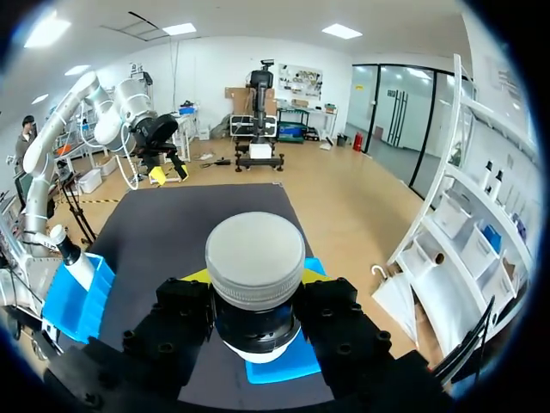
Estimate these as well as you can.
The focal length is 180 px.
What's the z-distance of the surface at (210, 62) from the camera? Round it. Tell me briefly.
The camera is 296 cm from the surface at (210, 62).

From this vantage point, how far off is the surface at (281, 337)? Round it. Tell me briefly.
It's roughly 8 cm from the lens.

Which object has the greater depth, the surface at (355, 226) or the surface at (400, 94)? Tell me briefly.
the surface at (400, 94)

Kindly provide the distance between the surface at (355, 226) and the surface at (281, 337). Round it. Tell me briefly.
My estimate is 191 cm.

